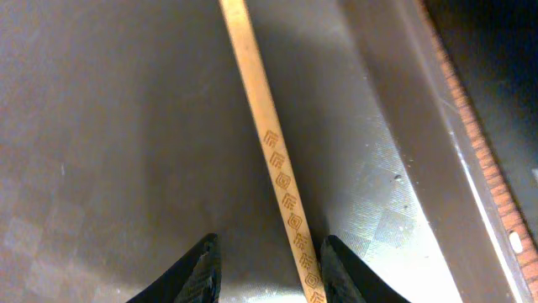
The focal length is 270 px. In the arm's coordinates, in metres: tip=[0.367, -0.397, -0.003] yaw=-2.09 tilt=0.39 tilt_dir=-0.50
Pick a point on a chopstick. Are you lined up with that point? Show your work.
Chopstick: at (271, 151)
Where the gripper would land: (268, 248)
Gap right in the picture ≈ 0.001 m
Gap up in the picture ≈ 0.034 m
Picture right, in the arm's axes = (cos(yaw), sin(yaw)) = (cos(-2.09), sin(-2.09)) = (-0.496, -0.868)
Picture up, in the arm's axes = (-sin(yaw), cos(yaw)) = (0.868, -0.496)
Move = gap right · picture right + gap up · picture up = 0.001 · (-0.496, -0.868) + 0.034 · (0.868, -0.496) = (0.029, -0.018) m
Goal = tip + move = (0.367, -0.397) + (0.029, -0.018) = (0.396, -0.415) m
Distance to move = √(0.029² + (-0.018)²) = 0.034 m
Lined up (within 0.02 m)? 0.034 ≥ 0.02, so no
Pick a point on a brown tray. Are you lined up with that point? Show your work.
Brown tray: at (395, 209)
Where the gripper would land: (268, 248)
Gap right in the picture ≈ 0.041 m
Gap up in the picture ≈ 0.017 m
Picture right, in the arm's axes = (cos(yaw), sin(yaw)) = (cos(-2.09), sin(-2.09)) = (-0.496, -0.868)
Picture up, in the arm's axes = (-sin(yaw), cos(yaw)) = (0.868, -0.496)
Move = gap right · picture right + gap up · picture up = 0.041 · (-0.496, -0.868) + 0.017 · (0.868, -0.496) = (-0.006, -0.044) m
Goal = tip + move = (0.367, -0.397) + (-0.006, -0.044) = (0.361, -0.441) m
Distance to move = √((-0.006)² + (-0.044)²) = 0.044 m
Lined up (within 0.02 m)? 0.044 ≥ 0.02, so no
